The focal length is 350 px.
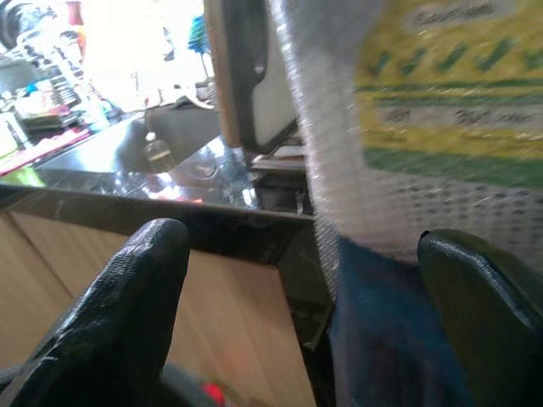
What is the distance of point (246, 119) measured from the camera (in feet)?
1.197

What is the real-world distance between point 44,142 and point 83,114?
16.1 centimetres

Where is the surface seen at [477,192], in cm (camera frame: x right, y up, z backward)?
(9.1, 0.5, -15.5)

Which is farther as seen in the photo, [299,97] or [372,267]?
[372,267]

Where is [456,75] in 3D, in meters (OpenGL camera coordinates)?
(0.069, 0.049, -0.130)

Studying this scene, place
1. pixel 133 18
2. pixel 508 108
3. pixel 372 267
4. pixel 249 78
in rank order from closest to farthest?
pixel 508 108
pixel 372 267
pixel 249 78
pixel 133 18

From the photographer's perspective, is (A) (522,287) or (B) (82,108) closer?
(A) (522,287)

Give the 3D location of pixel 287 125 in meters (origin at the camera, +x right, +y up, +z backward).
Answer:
(0.015, 0.097, -0.427)

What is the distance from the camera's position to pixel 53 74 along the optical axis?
118.8 cm

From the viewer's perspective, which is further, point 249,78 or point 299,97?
point 249,78

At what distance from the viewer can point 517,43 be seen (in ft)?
0.375

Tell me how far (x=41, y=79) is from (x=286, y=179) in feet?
3.825

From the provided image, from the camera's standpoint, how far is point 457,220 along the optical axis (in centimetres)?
17.0

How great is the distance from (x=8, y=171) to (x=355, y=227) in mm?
1107

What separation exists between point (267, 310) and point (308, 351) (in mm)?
97

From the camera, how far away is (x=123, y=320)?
61 mm

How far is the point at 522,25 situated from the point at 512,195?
67mm

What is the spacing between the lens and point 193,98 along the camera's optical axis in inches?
41.73

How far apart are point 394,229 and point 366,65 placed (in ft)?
0.312

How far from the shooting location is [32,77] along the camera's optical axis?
1214mm

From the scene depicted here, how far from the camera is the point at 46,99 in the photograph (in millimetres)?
1247

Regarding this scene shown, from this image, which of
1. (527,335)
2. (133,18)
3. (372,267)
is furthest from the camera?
(133,18)

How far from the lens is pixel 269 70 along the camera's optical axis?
363mm
